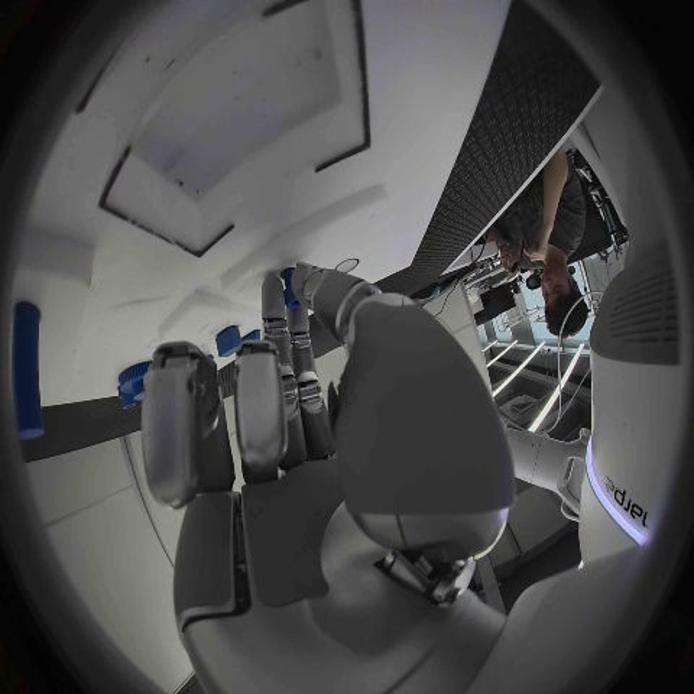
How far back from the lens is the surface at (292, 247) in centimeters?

approx. 10.9 centimetres

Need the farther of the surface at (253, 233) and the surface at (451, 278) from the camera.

the surface at (451, 278)

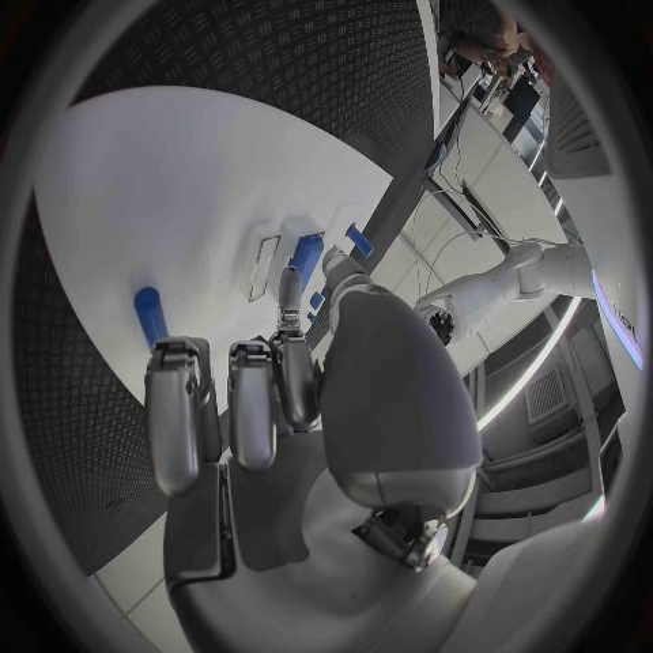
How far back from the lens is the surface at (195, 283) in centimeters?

approx. 10.1 centimetres

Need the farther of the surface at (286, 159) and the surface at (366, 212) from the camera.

the surface at (366, 212)

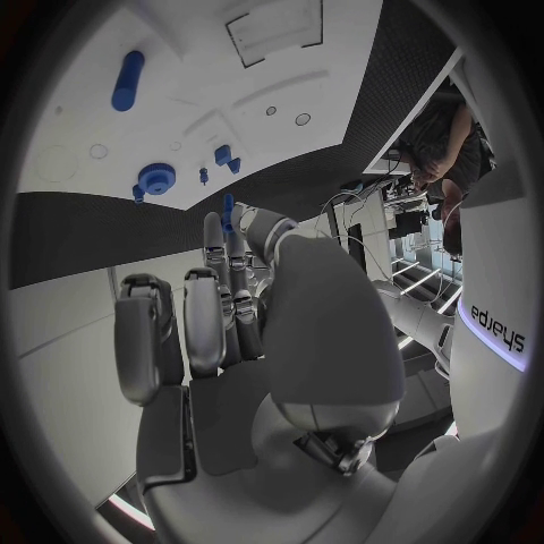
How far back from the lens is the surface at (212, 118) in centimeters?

approx. 13.8 centimetres

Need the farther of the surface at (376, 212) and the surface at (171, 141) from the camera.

the surface at (376, 212)

